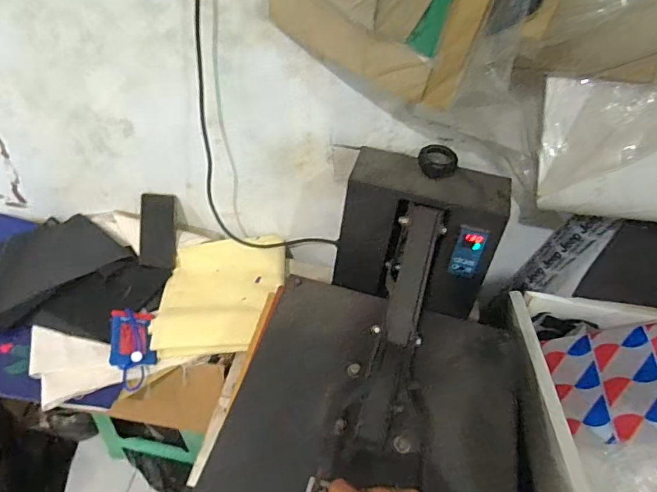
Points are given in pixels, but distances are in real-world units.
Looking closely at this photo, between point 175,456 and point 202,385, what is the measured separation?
19.30 inches

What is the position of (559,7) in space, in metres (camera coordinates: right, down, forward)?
(0.234, -0.241, 0.457)

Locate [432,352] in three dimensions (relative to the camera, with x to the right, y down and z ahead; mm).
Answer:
(147, 151, 641)

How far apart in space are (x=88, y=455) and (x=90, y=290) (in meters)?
0.61

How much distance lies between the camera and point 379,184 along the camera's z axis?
72.4 centimetres

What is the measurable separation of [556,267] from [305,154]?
50.0cm

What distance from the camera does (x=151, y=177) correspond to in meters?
0.95

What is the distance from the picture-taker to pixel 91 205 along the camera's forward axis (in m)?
1.04

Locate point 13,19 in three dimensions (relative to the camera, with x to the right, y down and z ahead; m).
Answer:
(-0.511, -0.367, 0.735)

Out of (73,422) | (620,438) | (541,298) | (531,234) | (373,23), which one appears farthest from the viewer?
(73,422)

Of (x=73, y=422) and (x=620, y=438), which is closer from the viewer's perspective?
(x=620, y=438)

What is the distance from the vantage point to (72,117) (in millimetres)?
869

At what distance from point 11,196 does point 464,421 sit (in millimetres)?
1099

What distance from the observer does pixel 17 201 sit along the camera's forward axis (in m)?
1.08

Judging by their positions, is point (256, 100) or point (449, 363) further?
point (256, 100)

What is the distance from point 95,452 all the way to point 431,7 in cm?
137.7

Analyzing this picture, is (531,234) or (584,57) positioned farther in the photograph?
(531,234)

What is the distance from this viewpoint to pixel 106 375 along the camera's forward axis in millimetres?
789

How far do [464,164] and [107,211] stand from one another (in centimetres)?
79.7

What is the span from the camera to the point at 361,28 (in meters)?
0.56

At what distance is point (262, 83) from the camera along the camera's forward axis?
75.2 centimetres

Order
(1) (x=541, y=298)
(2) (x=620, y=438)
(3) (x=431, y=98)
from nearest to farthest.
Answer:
(3) (x=431, y=98) → (2) (x=620, y=438) → (1) (x=541, y=298)

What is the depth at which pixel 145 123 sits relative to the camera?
0.85 m
